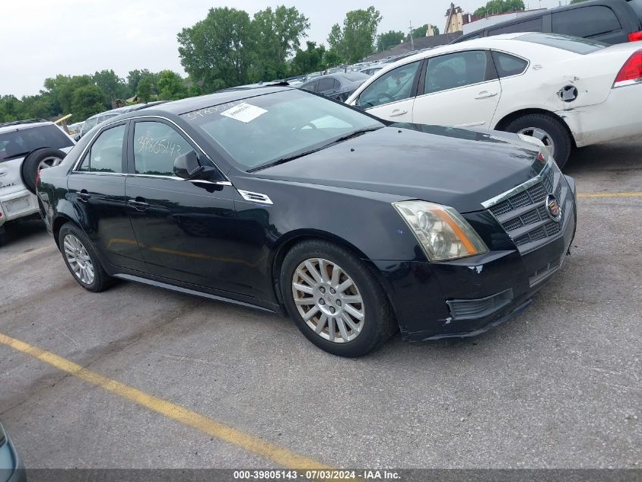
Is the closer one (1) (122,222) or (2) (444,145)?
(2) (444,145)

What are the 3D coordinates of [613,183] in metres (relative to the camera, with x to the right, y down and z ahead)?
(2.95, -0.58, 6.01)

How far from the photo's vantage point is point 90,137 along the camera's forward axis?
5421mm

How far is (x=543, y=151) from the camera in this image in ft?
13.3

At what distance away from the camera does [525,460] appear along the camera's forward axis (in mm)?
2530

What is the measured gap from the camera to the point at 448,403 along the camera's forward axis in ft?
9.95

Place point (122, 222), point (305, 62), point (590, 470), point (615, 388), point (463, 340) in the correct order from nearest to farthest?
point (590, 470)
point (615, 388)
point (463, 340)
point (122, 222)
point (305, 62)

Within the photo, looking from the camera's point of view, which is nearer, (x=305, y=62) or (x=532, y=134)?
(x=532, y=134)

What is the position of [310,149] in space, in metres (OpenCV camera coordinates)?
(-0.07, -0.65, 4.22)

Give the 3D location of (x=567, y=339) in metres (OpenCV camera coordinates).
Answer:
(1.39, 0.55, 3.36)

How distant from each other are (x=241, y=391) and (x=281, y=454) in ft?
2.33

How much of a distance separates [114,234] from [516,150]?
3.24m

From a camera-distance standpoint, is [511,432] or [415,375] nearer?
[511,432]

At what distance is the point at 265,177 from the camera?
3.82 metres

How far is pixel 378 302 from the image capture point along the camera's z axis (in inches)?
130

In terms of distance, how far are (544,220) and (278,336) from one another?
6.18 ft

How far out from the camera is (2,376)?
4.36 m

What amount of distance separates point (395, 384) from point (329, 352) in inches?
21.8

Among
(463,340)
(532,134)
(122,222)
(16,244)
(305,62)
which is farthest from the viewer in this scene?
(305,62)

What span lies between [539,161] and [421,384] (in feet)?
5.32

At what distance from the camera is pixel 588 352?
10.5 ft

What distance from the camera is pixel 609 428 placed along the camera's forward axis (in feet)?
8.58

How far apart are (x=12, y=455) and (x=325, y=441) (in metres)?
1.39
